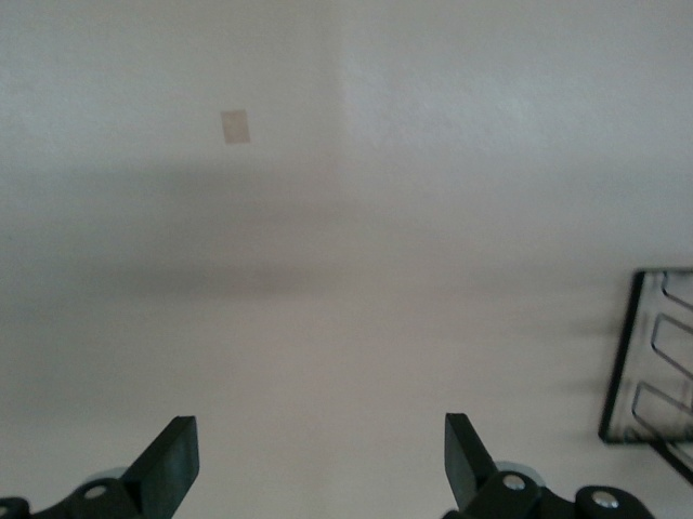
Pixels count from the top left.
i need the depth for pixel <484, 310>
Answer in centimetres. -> 46.2 cm
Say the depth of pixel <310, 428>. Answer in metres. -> 0.497 m
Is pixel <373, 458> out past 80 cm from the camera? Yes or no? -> no
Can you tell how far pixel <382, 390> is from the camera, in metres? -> 0.486 m
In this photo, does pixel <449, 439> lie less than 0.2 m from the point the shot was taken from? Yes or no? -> yes
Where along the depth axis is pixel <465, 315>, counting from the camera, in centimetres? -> 46.2 cm
